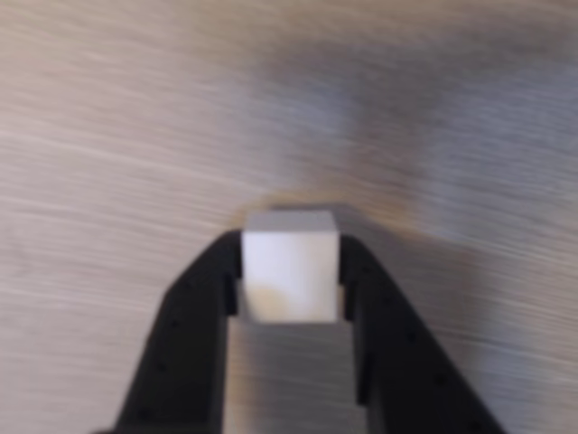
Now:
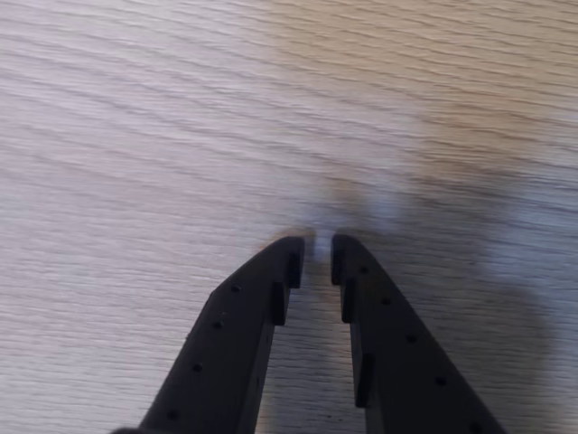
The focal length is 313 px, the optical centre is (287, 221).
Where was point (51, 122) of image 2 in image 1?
out of view
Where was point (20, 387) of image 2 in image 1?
out of view
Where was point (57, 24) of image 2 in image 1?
out of view
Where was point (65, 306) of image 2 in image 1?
out of view
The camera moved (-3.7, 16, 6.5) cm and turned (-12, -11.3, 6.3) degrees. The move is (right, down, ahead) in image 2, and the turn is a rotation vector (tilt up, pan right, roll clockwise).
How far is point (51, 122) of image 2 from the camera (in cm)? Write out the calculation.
In image 1: out of view, so can't triangulate
Depth by eye ≈ 10.8 cm
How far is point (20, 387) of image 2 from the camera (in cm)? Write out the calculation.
In image 1: out of view, so can't triangulate
Depth by eye ≈ 11.8 cm
